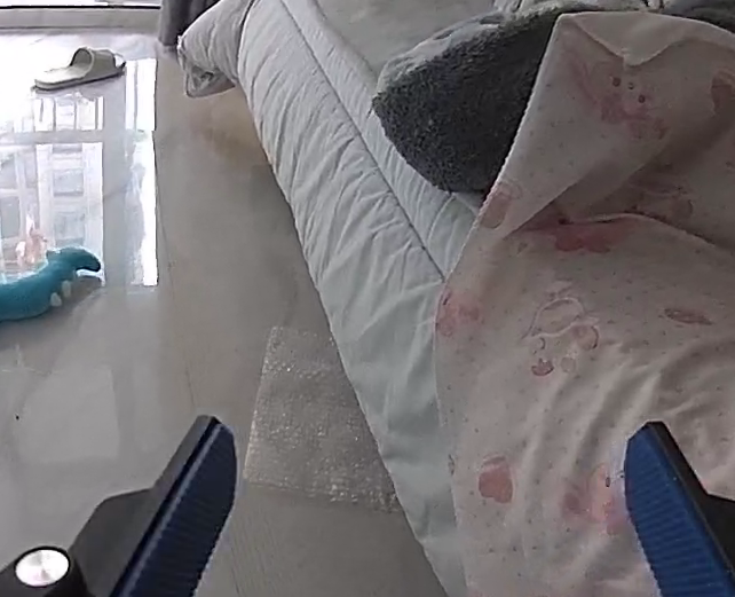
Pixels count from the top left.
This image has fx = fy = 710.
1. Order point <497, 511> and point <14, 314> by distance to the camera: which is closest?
point <497, 511>
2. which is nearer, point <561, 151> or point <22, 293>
point <561, 151>
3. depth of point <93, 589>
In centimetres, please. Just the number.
8.3
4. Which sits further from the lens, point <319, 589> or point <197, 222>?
point <197, 222>
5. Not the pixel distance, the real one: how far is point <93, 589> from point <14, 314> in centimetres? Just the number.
91.1
